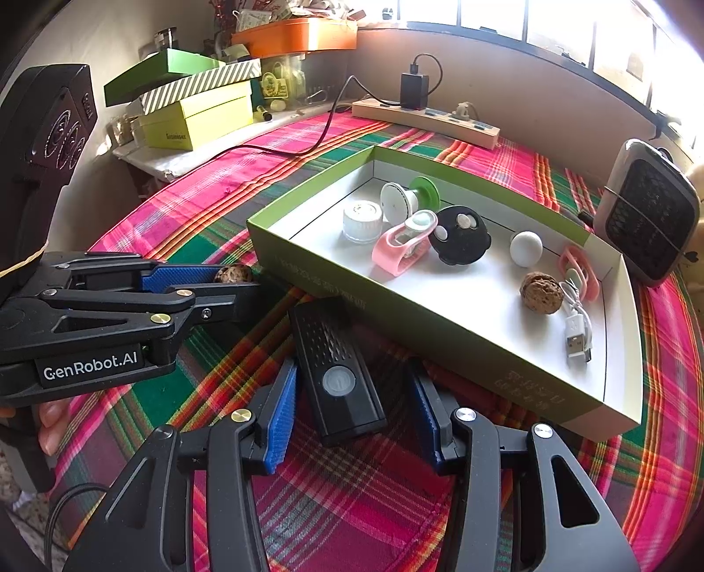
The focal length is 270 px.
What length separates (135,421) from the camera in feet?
0.334

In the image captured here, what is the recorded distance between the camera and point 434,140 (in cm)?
32.2

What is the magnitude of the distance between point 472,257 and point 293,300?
0.373 ft

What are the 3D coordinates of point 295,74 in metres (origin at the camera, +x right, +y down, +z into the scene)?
(-0.108, -0.440, 0.398)

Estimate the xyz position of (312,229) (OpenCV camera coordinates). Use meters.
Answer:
(-0.027, -0.047, 0.186)

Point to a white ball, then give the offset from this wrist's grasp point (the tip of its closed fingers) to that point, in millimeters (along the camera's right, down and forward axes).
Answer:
(526,248), offset (118, -68, 24)

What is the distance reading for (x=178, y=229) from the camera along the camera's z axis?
203 millimetres

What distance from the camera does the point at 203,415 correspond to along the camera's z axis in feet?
0.359

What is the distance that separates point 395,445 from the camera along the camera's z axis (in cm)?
10.3

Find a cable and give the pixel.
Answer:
[577, 339]

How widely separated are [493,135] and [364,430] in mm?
406

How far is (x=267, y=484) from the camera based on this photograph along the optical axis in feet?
0.300

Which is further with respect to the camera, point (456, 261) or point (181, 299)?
point (456, 261)

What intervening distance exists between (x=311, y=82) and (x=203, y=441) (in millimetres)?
617

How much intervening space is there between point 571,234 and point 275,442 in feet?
0.758

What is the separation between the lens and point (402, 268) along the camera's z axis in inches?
6.22

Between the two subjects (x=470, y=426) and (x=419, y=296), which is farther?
(x=419, y=296)

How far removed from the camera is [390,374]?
124mm

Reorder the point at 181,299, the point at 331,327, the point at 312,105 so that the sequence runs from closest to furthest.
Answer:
the point at 181,299 → the point at 331,327 → the point at 312,105
